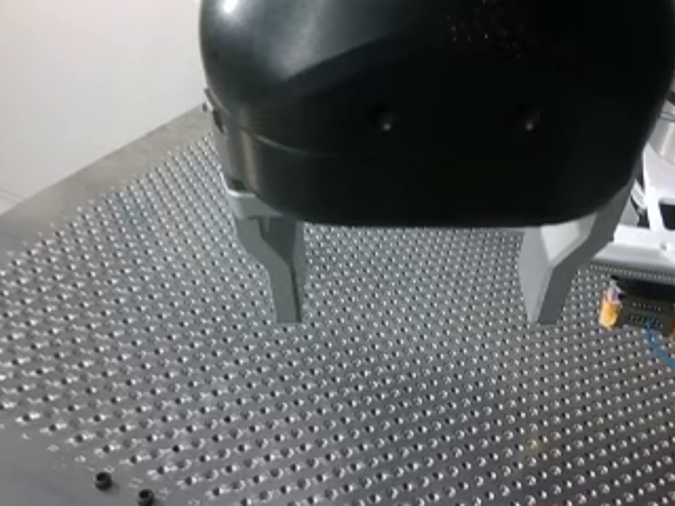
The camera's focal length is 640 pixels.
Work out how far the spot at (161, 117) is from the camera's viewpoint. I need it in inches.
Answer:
Close to 64 in.
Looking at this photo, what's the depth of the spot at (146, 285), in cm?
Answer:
Maybe 59 cm.
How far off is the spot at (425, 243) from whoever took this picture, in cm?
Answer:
It's 77 cm away.
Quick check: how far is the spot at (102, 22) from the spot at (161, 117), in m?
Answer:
Around 0.25 m.
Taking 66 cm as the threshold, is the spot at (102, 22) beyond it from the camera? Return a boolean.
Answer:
true
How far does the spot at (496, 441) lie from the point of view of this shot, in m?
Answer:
It's 0.52 m away.
